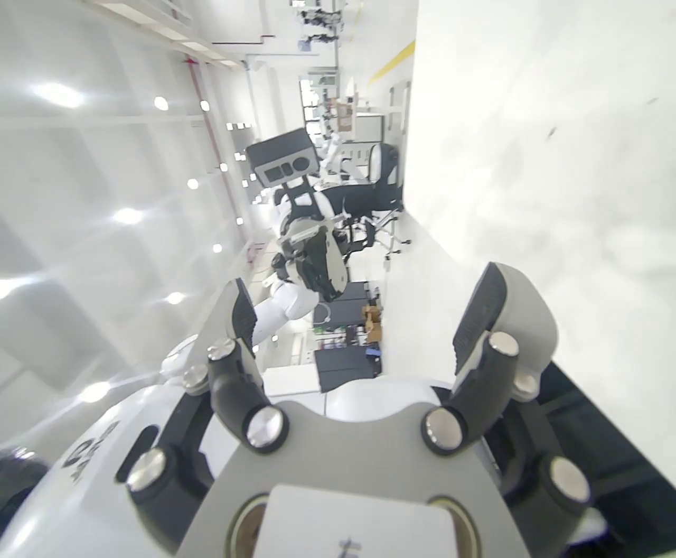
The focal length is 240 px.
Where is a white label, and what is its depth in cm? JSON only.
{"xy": [303, 522], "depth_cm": 4.6}
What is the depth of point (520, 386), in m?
0.068
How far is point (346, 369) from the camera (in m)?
4.356
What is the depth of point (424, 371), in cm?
253.3
